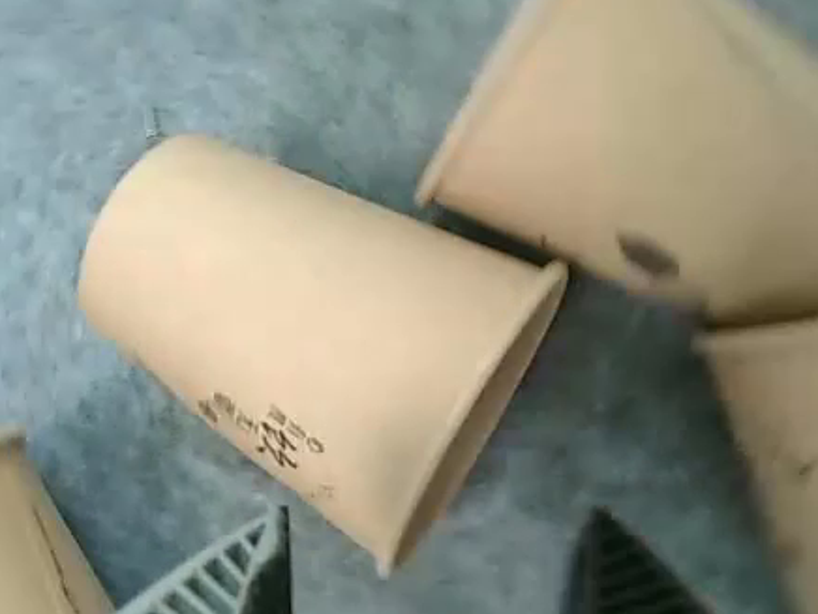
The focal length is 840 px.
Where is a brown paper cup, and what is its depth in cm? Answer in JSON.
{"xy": [346, 338], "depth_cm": 14.5}
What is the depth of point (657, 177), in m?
0.15
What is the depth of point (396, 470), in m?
0.14
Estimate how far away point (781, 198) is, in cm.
15.2
